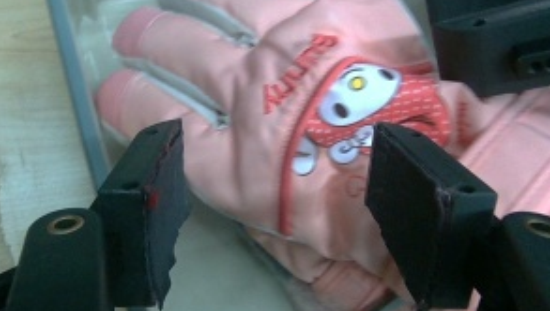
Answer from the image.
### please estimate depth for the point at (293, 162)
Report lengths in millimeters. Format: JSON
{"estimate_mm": 124}

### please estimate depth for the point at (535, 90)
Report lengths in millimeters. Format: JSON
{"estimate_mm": 135}

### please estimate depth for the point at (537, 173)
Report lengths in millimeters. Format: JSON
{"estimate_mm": 124}

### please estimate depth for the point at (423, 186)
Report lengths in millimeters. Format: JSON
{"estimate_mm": 78}

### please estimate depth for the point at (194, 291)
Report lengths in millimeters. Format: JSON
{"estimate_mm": 186}

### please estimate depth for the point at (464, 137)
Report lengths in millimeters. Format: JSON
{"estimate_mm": 134}

